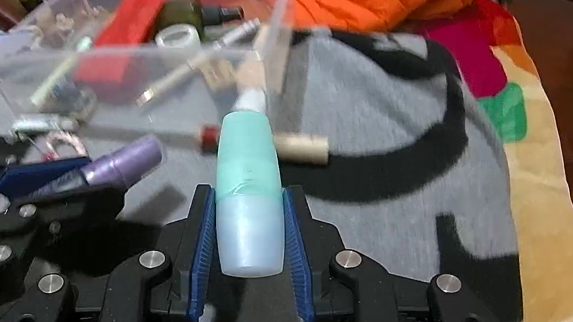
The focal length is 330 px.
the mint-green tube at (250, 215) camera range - 11.0 cm
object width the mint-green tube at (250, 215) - 2.4 cm
